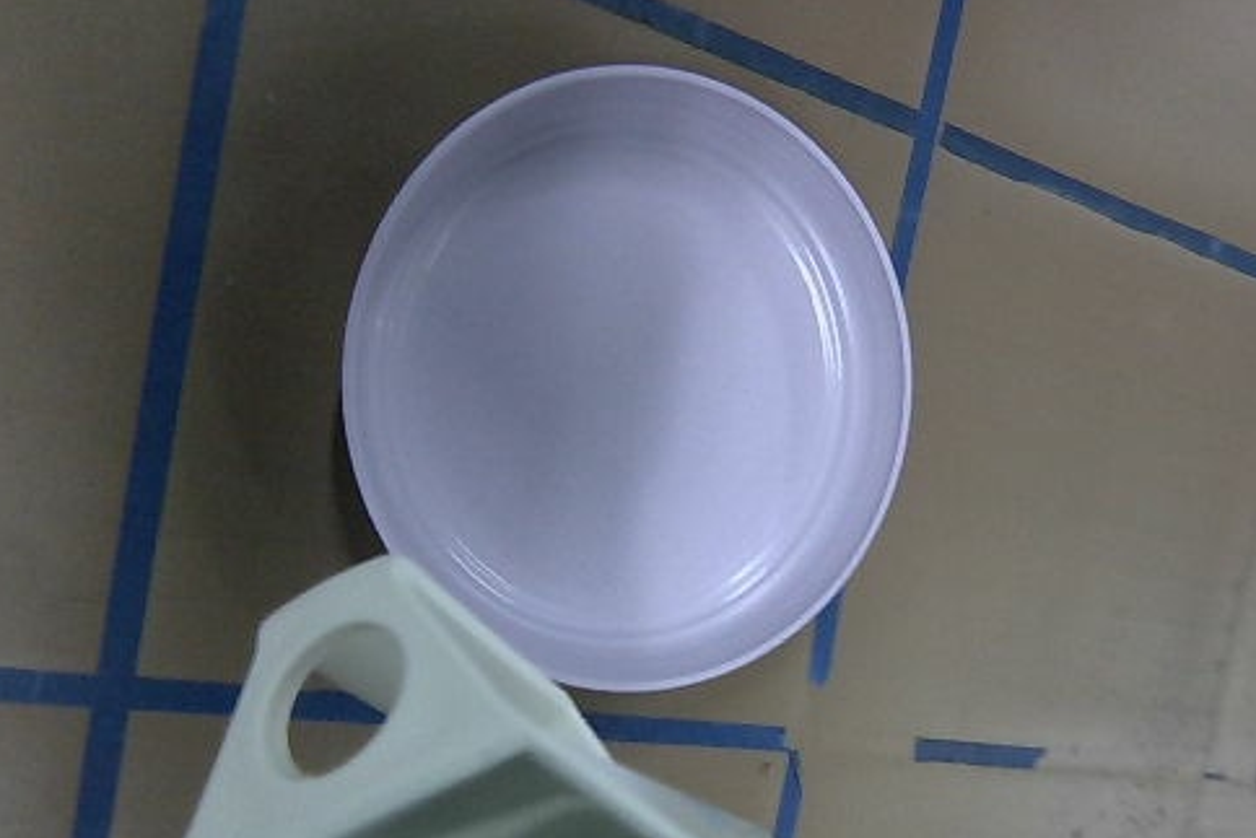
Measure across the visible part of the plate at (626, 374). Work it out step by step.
Physical size ≈ 19.7 cm
Edge pixels: (402, 187), (862, 551)
Size in pixels = √((862 - 402)² + (551 - 187)²) = 587 px
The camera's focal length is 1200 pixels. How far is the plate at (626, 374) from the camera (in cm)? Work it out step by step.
Distance = focal length · physical size / size in pixels = 1200 · 19.7 / 587 = 40.3 cm
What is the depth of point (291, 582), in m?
0.37
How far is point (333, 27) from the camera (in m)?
0.35
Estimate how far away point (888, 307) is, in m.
0.43
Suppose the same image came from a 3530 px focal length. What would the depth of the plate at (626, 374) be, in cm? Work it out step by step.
Distance = focal length · physical size / size in pixels = 3530 · 19.7 / 587 = 118.5 cm
